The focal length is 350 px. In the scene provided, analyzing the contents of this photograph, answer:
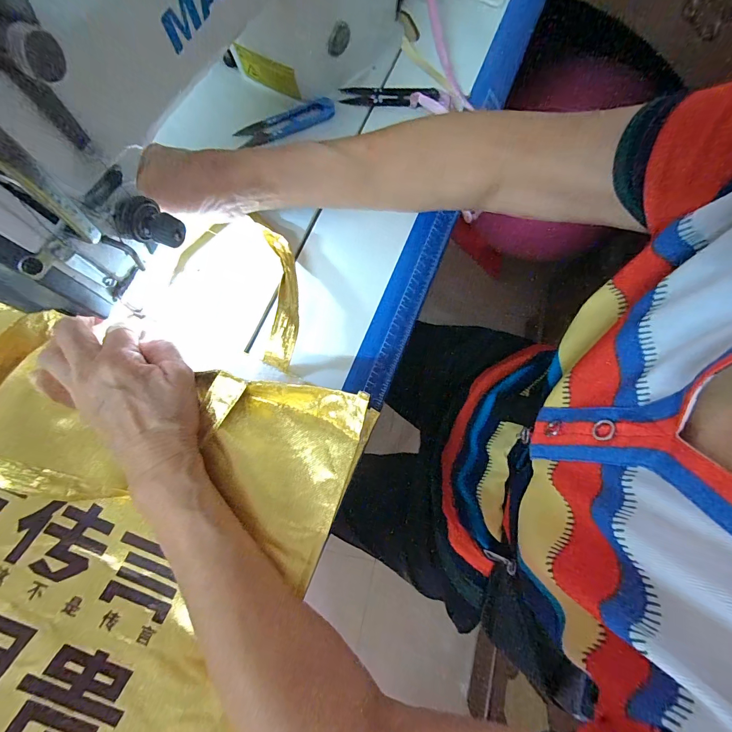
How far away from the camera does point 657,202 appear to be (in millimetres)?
218

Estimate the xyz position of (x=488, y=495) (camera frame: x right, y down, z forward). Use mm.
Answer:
(118, 125, 339)

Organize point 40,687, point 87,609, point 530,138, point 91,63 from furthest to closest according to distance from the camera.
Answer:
point 530,138 → point 87,609 → point 40,687 → point 91,63

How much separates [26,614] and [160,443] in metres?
0.131

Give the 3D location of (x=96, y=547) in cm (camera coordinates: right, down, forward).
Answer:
(-19.2, 12.9, 25.1)

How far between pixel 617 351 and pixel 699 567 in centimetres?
13.3

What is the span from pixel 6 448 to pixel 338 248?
0.999ft

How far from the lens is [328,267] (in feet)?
1.087

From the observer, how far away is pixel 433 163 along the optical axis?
0.278 metres

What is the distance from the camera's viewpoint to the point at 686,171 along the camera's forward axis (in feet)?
0.667

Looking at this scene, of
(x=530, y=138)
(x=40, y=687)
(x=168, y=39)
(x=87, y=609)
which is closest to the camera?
(x=168, y=39)

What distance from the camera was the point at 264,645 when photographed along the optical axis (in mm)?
195

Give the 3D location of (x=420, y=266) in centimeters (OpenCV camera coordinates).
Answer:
(5.4, -9.8, 34.5)

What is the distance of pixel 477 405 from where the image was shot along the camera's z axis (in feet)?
1.323

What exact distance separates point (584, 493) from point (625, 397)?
68mm

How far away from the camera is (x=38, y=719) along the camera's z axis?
7.72 inches

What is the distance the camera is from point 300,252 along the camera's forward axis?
1.081ft

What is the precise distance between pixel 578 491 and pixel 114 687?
313mm

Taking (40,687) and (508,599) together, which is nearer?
(40,687)

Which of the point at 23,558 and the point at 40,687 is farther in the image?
the point at 23,558

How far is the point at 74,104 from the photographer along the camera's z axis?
0.473 ft

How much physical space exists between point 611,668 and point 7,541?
14.75 inches

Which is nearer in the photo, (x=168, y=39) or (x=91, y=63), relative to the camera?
(x=91, y=63)
